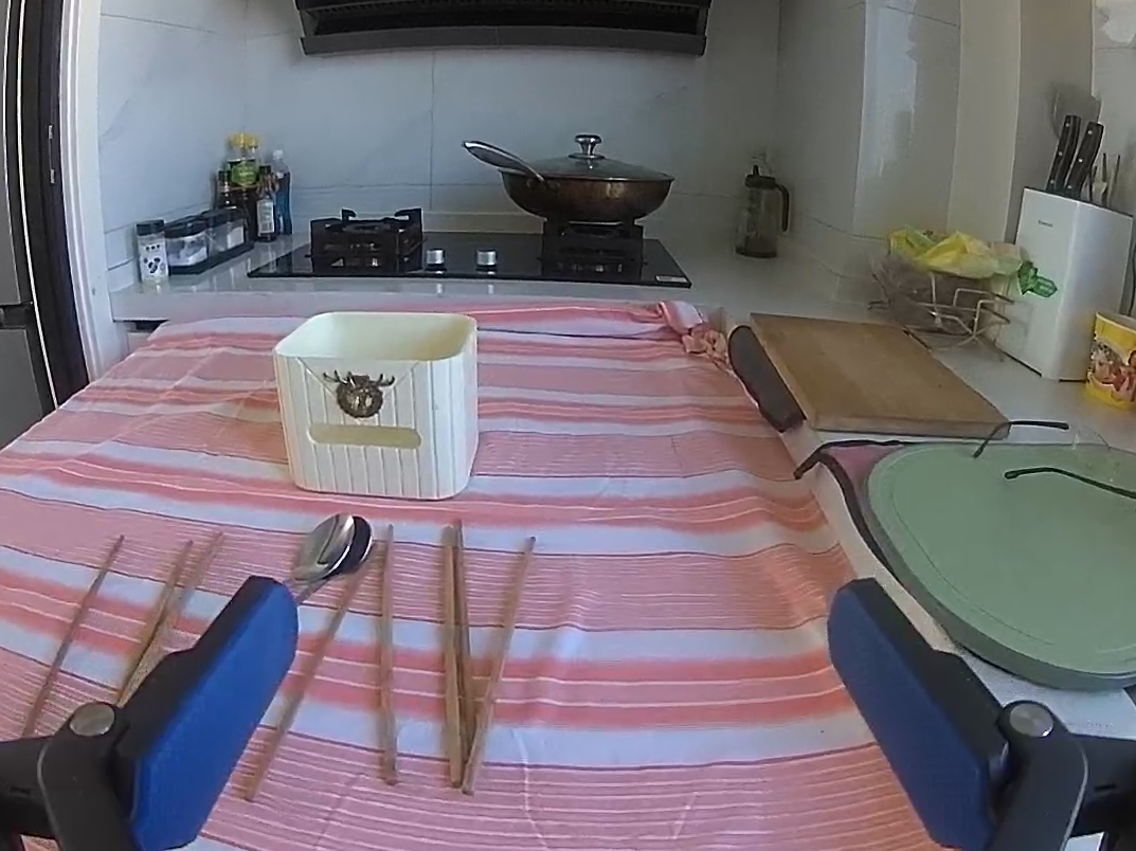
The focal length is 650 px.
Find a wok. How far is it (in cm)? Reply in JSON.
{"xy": [591, 188], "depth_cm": 105.3}
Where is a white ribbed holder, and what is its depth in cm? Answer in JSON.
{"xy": [373, 388], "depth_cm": 49.8}
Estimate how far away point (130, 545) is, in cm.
43.6
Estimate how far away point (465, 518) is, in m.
0.516
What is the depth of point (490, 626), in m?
0.401
